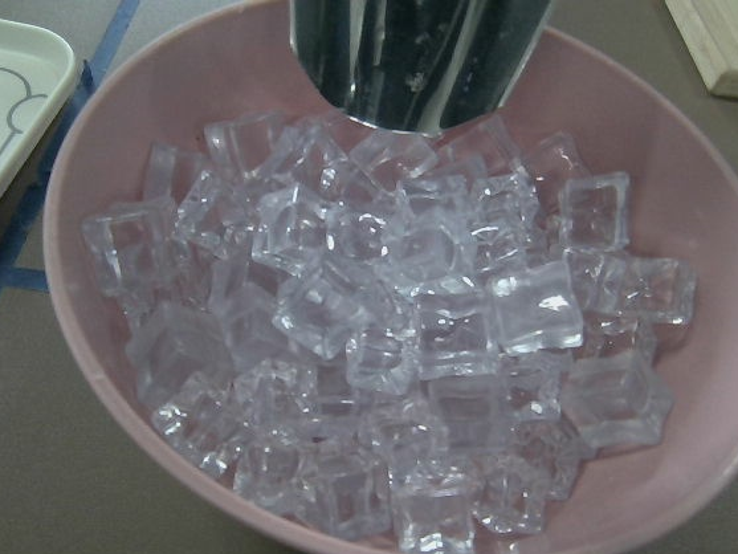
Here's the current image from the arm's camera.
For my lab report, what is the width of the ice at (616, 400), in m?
Close to 0.032 metres.
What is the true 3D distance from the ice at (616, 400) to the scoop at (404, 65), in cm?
Around 11.4 centimetres, point to point.
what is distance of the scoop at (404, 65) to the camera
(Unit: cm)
Estimated at 15.3 centimetres.
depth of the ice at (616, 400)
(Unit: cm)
Roughly 18.4 centimetres from the viewpoint.
